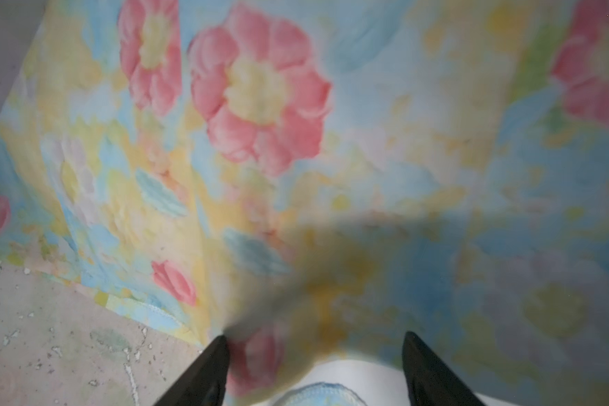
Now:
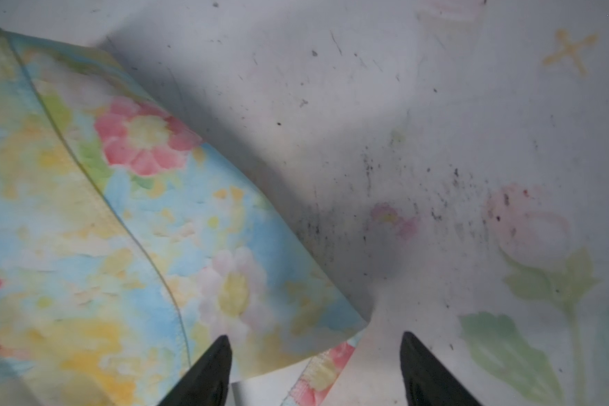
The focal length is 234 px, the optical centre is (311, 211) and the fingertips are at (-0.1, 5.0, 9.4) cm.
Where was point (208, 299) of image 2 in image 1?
[503, 294]
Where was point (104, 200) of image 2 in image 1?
[501, 117]
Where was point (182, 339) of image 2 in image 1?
[442, 318]
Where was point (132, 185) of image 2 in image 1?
[542, 116]
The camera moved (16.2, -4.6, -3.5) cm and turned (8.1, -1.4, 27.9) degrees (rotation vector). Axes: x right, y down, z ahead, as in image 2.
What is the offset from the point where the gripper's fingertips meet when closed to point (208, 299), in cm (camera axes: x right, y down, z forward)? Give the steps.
Match in image 1: (503, 294)
Lens distortion: small
With the camera's turn undone = (503, 294) rotated by (-8.1, 1.4, -27.9) degrees = (545, 225)
Shift in x = 545 − 208 = 337 px
Pixels from centre = 545 − 311 = 234 px
Depth = (focal length × move right − pixels from centre × move ahead) ÷ shift = (234 × 16.2 − 234 × (-3.5)) ÷ 337 = (3790.8 − (-819)) ÷ 337 = 4609.8 ÷ 337 = 13.7 cm
Right of the camera ≈ -6.1 cm
Down from the camera ≈ 4.8 cm
From the fingertips = (right, down, depth) − fingertips = (-6.1, 4.8, 13.7) − (-0.1, 5.0, 9.4) = (-6.0, -0.2, 4.3) cm
Between the fingers? no
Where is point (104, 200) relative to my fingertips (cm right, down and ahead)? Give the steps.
Match in image 1: (501, 117)
Lens distortion: small
With the camera's turn undone = (501, 117) rotated by (-8.1, 1.4, -27.9) degrees = (441, 78)
Shift in x = 441 − 104 = 337 px
Pixels from centre = 441 − 311 = 130 px
Depth = (focal length × move right − pixels from centre × move ahead) ÷ shift = (234 × 16.2 − 130 × (-3.5)) ÷ 337 = (3790.8 − (-455)) ÷ 337 = 4245.8 ÷ 337 = 12.6 cm
Right of the camera = (x − centre x) × depth ÷ focal length = (104 − 311) × 12.6 ÷ 234 = -11.1 cm
Down from the camera = (y − centre y) × depth ÷ focal length = (200 − 211) × 12.6 ÷ 234 = -0.6 cm
From the fingertips = (right, down, depth) − fingertips = (-11.1, -0.6, 12.6) − (-0.1, 5.0, 9.4) = (-11.0, -5.6, 3.2) cm
Between the fingers? no
